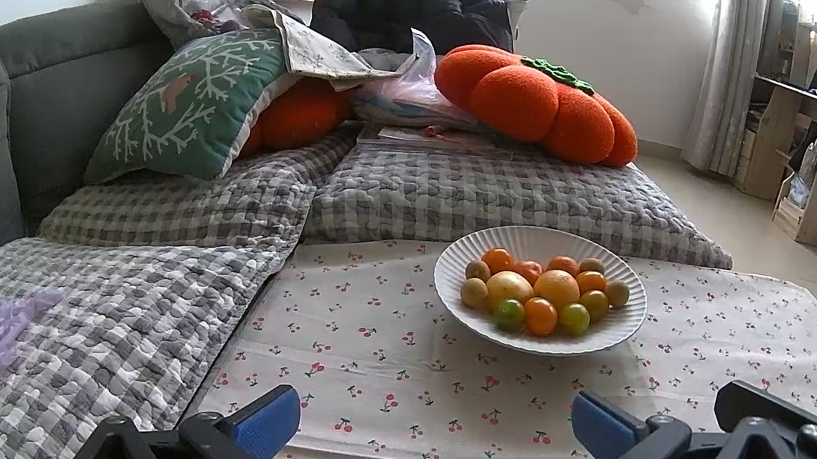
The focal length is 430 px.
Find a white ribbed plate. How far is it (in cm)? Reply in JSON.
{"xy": [526, 242], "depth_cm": 47.7}
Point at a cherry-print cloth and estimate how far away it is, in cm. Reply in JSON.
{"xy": [415, 411], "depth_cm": 32.5}
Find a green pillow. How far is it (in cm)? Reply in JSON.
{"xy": [187, 123], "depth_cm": 47.3}
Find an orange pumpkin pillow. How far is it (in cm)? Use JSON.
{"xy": [529, 100], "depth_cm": 54.8}
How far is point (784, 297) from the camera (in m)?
0.472
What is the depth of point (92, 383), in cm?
24.2
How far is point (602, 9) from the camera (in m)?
1.832
